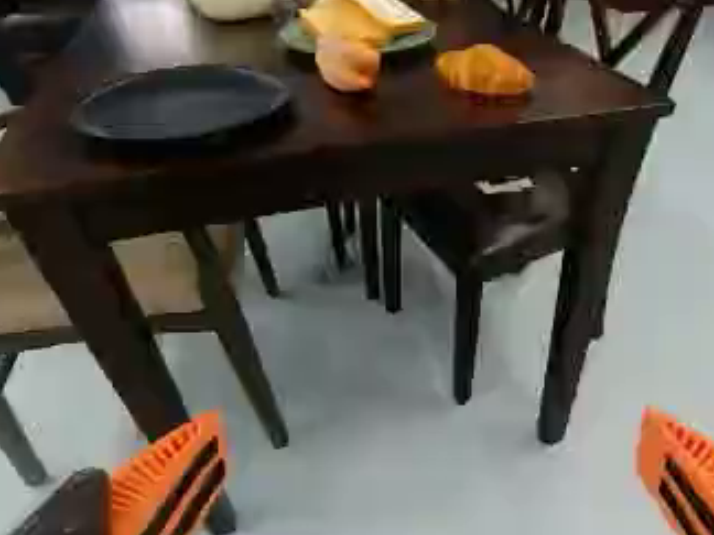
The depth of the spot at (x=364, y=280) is 1513 mm.
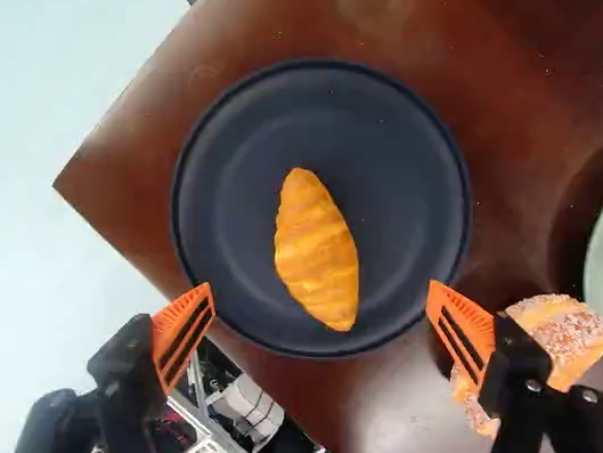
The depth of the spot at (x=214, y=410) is 688 mm.
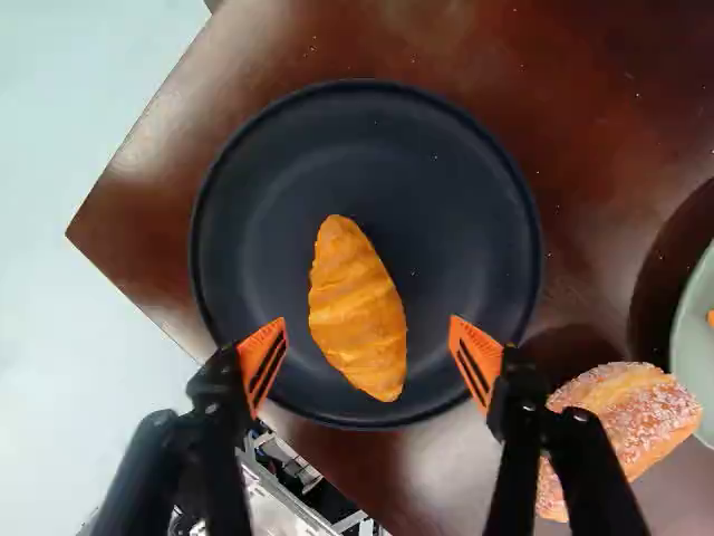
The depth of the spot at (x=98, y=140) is 939 mm.
